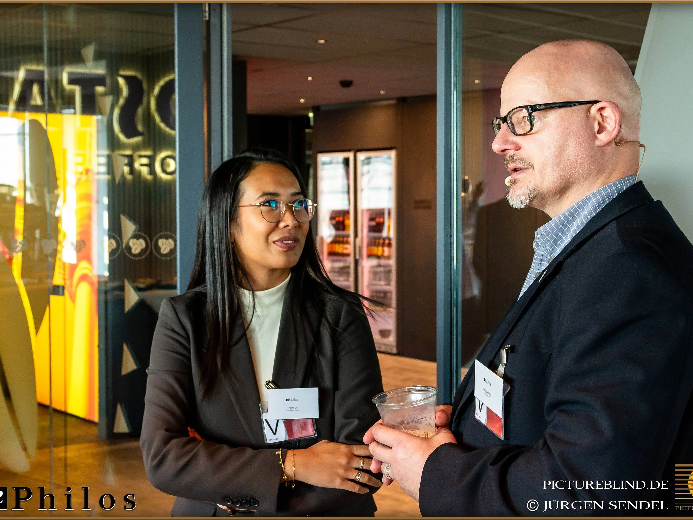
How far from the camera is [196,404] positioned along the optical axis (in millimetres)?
1706

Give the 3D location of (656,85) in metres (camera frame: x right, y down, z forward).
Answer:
(0.82, -0.46, 1.80)

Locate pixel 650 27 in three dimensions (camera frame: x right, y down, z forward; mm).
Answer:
(823, -630, 1843)

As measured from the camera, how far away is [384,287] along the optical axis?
29.0ft

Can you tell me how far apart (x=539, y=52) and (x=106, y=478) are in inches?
121

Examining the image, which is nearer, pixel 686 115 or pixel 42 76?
pixel 686 115

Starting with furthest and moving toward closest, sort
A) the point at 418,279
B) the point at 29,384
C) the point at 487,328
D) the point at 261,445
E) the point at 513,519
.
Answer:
the point at 418,279
the point at 29,384
the point at 487,328
the point at 261,445
the point at 513,519

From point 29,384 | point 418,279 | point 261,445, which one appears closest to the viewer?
point 261,445

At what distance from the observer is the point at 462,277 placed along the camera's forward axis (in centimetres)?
238

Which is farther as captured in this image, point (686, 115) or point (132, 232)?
point (132, 232)

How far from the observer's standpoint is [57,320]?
3323 millimetres

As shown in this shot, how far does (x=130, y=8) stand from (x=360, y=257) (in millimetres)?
5905

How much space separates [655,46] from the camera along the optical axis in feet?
5.97

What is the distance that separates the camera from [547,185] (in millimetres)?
1248

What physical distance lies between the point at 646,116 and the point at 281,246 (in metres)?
1.03

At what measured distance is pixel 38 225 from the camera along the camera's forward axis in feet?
10.7

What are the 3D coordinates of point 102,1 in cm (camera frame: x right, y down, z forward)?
(-95, -101, 270)

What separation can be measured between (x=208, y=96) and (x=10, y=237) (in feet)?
3.72

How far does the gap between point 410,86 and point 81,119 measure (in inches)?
188

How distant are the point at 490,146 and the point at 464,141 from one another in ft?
0.34

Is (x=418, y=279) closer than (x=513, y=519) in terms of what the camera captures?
No

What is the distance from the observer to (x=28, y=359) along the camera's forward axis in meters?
3.25

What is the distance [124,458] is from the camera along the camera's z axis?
355 centimetres
